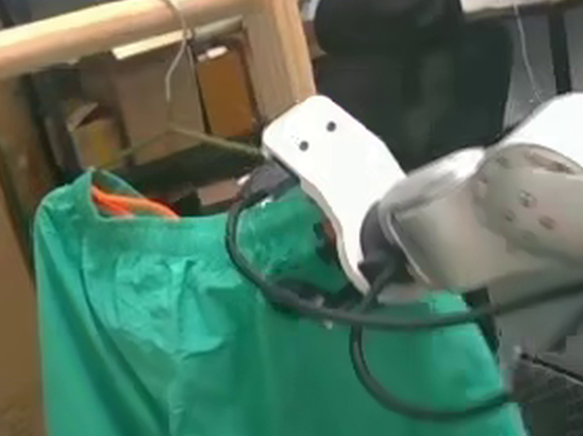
### is the point at (287, 195) behind the point at (113, 434) depth-wise
Reply YES or NO.
NO

### is the point at (444, 205) behind the point at (191, 382) depth-wise
Reply YES or NO.
NO

### is the point at (458, 341) behind the point at (88, 274) depth-wise
Reply YES or NO.
NO

### how far away is the shorts near (270, 426) from the point at (88, 274)
(in centimeters)
16.6 cm

### Is the shorts near (270, 426) less than 32 cm out from the lens? Reply YES or NO.
NO

### At what distance from the camera does the point at (289, 389) appear? (in centimeters)
53.5 cm

